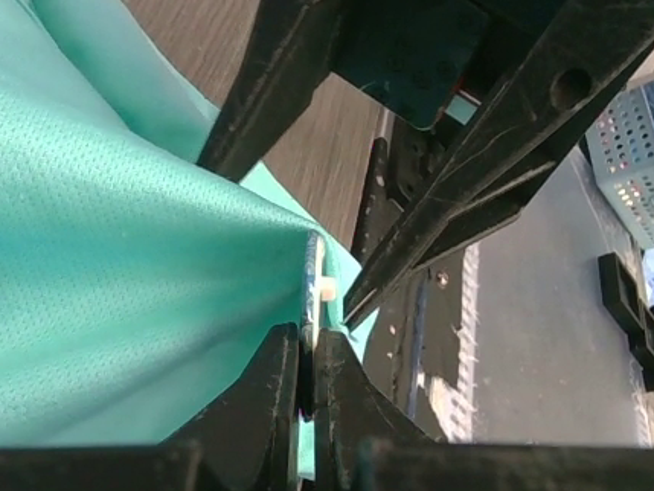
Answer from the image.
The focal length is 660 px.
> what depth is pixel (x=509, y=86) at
15.5 cm
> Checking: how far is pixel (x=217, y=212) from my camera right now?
16.1 cm
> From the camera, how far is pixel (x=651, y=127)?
83.5 cm
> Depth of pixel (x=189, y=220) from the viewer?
16.0 cm
